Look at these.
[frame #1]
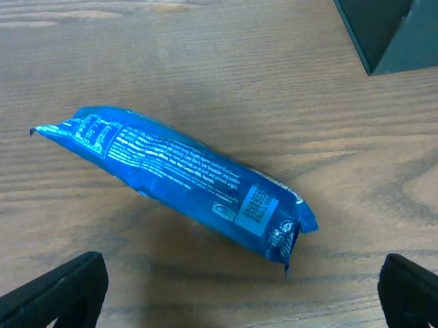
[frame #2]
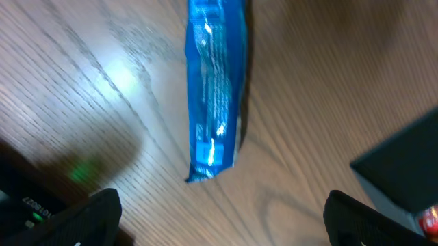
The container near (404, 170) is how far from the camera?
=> Around 221 millimeters
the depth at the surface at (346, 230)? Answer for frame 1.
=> Around 192 millimeters
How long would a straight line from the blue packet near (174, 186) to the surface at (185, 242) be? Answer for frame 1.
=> Around 43 millimeters
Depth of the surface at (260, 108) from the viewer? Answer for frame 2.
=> Around 213 millimeters
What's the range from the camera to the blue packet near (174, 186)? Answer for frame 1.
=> Around 178 millimeters
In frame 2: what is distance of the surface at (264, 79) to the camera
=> Around 204 millimeters
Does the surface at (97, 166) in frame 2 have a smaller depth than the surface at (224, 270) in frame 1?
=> Nope
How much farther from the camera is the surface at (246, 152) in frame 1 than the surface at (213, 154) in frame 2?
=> 41 millimeters
